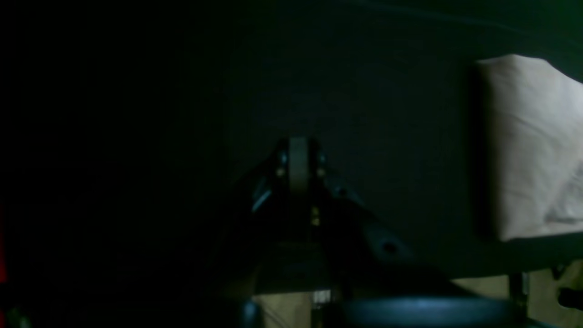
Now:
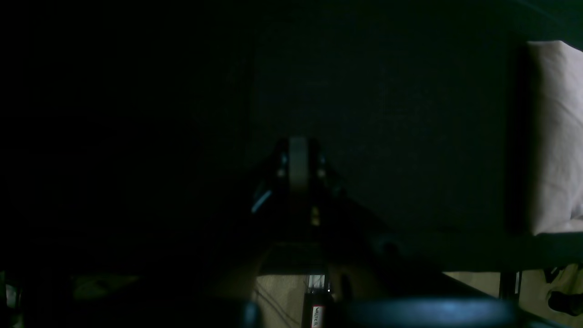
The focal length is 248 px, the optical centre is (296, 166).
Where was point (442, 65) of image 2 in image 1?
[396, 93]
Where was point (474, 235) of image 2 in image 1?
[444, 247]
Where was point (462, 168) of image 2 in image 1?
[425, 185]
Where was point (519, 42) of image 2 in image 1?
[468, 62]
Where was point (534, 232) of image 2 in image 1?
[503, 239]
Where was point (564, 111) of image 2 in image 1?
[519, 123]
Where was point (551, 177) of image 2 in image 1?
[513, 186]
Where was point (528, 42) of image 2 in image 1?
[478, 61]
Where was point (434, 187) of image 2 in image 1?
[399, 205]
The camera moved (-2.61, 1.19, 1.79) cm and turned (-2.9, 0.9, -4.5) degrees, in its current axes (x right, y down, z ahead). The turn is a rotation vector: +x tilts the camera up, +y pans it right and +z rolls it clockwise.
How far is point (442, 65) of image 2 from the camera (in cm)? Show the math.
In image 1: (396, 93)
Lens distortion: small
Corrected for the turn = (396, 93) rotated by (2.9, -0.9, 4.5) degrees = (399, 88)
Disparity in x = 399 - 442 = -43 px
Pixels from centre = 399 - 296 = 103 px
Depth = (focal length * move right - pixels from centre * move ahead) / disparity = (248 * (-2.61) - 103 * 1.79) / (-43) = (-647.28 - 184.37) / (-43) = -831.65 / (-43) = 19.3 cm
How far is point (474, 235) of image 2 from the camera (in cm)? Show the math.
In image 1: (444, 247)
Lens distortion: small
Corrected for the turn = (444, 247) rotated by (2.9, -0.9, 4.5) degrees = (430, 244)
Disparity in x = 430 - 474 = -44 px
Pixels from centre = 430 - 296 = 134 px
Depth = (focal length * move right - pixels from centre * move ahead) / disparity = (248 * (-2.61) - 134 * 1.79) / (-44) = (-647.28 - 239.86) / (-44) = -887.14 / (-44) = 20.2 cm
